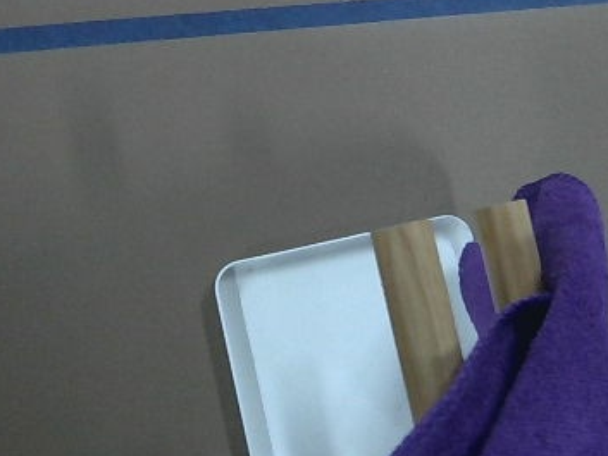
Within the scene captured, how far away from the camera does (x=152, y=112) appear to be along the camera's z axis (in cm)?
31.6

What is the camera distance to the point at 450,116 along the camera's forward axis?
0.341 m

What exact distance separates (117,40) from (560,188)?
0.583 feet

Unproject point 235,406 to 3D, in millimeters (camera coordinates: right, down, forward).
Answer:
(-27, 69, 314)

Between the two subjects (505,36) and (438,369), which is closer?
(438,369)

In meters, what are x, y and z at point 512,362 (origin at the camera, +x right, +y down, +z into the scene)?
(0.051, 0.033, 0.197)

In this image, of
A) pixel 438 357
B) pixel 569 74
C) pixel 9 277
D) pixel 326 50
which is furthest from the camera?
pixel 569 74

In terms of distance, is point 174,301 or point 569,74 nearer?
point 174,301

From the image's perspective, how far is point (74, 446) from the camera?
30.1 centimetres

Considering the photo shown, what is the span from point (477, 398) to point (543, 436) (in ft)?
0.057

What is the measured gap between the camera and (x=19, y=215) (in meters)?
0.303

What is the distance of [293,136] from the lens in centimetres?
32.7

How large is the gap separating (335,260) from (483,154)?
8.0 centimetres

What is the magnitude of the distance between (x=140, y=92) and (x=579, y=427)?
8.25 inches

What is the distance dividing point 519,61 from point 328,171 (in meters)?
0.101

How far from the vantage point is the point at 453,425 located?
0.185m

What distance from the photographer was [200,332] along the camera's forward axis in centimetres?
31.3

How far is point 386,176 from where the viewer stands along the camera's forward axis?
1.094 feet

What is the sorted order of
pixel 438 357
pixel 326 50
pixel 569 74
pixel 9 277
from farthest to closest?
pixel 569 74, pixel 326 50, pixel 9 277, pixel 438 357

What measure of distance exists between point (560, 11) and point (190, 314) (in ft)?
0.691

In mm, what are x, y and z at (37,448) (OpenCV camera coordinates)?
(-98, 81, 299)

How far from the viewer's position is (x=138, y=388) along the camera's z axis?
1.009 feet

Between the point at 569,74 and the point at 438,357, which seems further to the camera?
the point at 569,74
